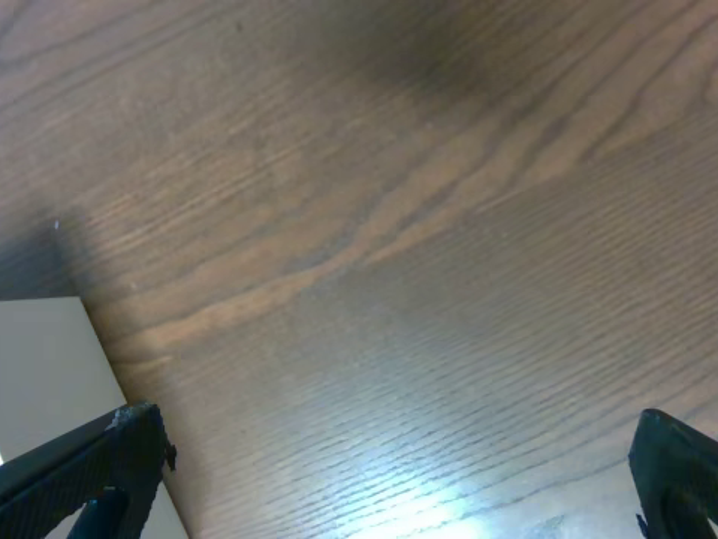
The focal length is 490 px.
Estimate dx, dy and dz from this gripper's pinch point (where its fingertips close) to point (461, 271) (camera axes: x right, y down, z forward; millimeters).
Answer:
(56, -33, 194)

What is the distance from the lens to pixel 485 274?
0.29 m

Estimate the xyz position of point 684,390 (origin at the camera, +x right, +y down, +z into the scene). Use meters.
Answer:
(0.186, 0.069, 0.263)

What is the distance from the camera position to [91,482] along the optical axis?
0.08 m

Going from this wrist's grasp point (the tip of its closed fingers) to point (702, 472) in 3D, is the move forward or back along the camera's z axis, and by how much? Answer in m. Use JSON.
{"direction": "back", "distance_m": 0.024}

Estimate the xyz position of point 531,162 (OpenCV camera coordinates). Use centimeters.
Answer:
(10.3, -6.3, 28.1)

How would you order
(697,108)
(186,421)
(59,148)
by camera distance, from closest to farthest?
(697,108) < (186,421) < (59,148)

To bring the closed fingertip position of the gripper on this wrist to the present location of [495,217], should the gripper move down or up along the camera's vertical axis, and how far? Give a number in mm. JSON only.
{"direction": "up", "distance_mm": 65}

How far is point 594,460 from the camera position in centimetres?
27.3

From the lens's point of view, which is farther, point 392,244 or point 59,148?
point 59,148

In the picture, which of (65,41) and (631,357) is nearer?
(631,357)

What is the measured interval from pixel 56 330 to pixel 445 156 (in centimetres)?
25.9

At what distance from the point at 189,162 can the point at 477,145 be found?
18.6cm

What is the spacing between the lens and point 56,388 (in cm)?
28.6

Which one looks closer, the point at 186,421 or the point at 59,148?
the point at 186,421

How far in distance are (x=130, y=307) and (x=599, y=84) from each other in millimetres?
327

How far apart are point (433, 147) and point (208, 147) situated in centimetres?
14.6

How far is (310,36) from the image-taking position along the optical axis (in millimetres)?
310

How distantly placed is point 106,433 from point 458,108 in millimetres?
262

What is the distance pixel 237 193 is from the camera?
31.8cm

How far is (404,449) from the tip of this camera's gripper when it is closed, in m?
0.21

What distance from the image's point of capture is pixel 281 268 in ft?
1.02

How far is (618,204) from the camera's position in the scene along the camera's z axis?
0.889 ft

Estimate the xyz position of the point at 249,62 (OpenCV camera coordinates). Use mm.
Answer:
(-70, -134, 318)

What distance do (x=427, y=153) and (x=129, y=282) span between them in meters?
0.21

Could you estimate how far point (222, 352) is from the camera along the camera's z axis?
12.58 inches

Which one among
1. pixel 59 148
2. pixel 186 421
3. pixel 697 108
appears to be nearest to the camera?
pixel 697 108
